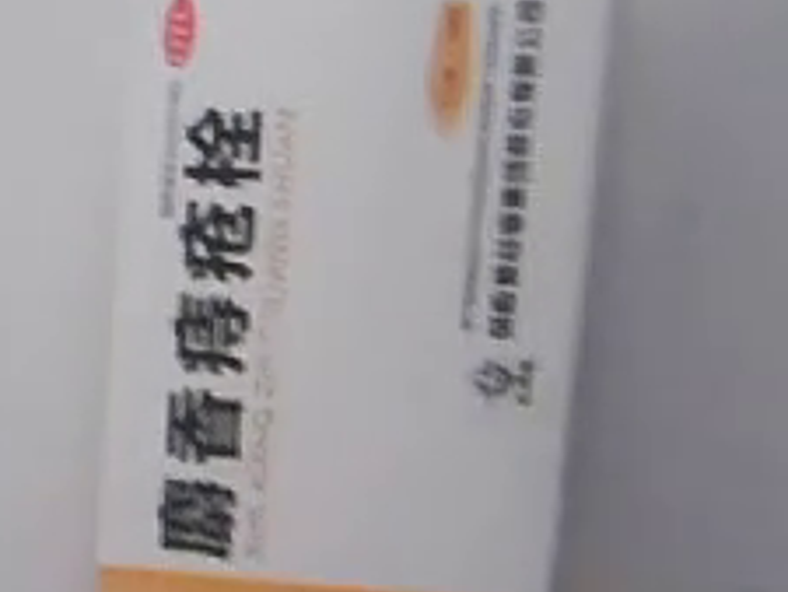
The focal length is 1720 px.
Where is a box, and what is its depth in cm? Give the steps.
Pixel: (365, 106)
Opposite edges: (109, 375), (570, 409)
Size in the image = √((570 − 109)² + (409 − 375)²) = 462 px
Actual size ≈ 5.9 cm
Distance from the camera = focal length × actual size ÷ size in the image = 1720 × 5.9 ÷ 462 = 22.0 cm
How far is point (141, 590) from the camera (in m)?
0.222
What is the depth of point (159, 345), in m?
0.221
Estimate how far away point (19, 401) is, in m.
0.259
